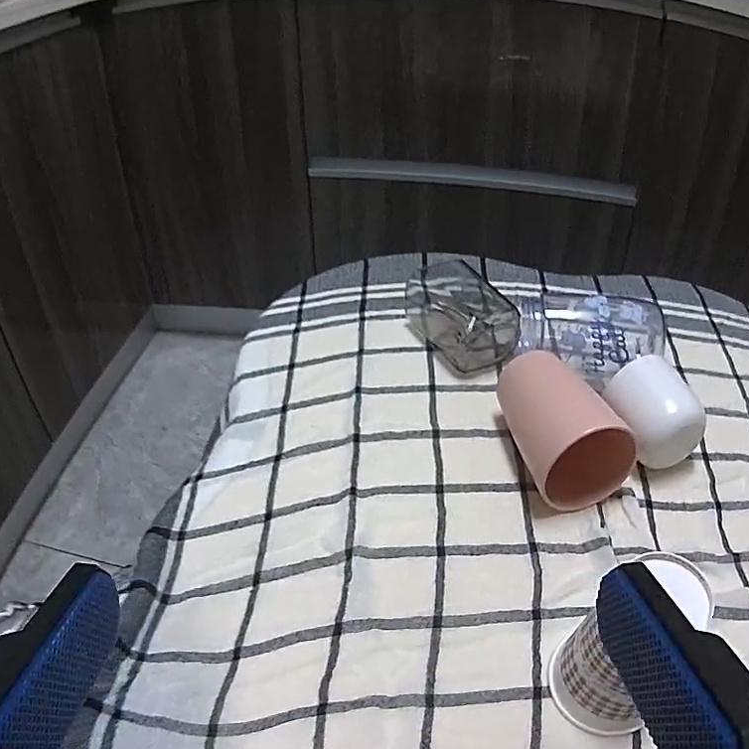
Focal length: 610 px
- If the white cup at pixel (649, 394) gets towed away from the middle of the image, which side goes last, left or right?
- left
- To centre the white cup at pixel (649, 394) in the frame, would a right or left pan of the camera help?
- right
